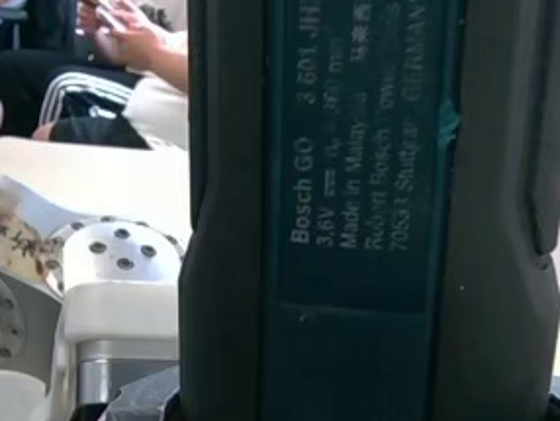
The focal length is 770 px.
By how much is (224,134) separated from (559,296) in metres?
0.033

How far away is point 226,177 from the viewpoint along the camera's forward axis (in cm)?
6.6

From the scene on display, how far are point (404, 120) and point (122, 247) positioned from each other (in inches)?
8.19

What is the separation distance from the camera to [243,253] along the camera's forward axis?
2.58 inches

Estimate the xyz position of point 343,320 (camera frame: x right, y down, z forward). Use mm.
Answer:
(5, 9, 64)

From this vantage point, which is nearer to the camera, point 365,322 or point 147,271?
point 365,322

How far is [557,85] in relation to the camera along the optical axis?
64mm

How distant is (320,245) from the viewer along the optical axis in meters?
0.063

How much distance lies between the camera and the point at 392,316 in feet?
0.207

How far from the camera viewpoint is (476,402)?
0.065m

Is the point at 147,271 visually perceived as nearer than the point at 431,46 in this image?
No

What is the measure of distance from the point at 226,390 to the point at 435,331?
2.0cm

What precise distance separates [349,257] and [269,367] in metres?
0.012

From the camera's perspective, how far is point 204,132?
6.8 centimetres

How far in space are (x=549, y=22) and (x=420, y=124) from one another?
13 millimetres

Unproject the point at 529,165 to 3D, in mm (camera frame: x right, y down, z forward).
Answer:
(21, -4, 64)

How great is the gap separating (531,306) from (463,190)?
0.042 feet

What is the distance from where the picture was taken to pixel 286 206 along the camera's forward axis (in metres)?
0.064

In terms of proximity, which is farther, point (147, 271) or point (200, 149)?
point (147, 271)

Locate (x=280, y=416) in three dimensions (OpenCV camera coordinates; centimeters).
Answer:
(0.0, 1.8, 6.7)

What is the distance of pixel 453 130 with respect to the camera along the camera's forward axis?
2.40 inches
